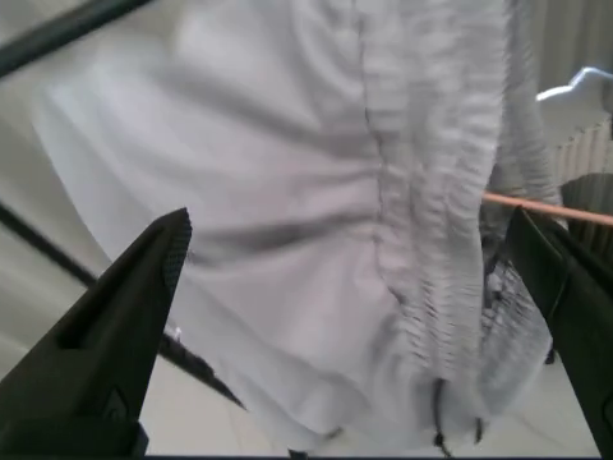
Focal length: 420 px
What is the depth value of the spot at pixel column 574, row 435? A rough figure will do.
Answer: 99 centimeters.
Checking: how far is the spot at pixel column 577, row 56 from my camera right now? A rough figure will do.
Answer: 159 centimeters.
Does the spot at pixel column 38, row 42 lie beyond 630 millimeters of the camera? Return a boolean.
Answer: False
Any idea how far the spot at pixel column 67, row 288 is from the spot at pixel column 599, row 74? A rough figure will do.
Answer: 215 centimeters.
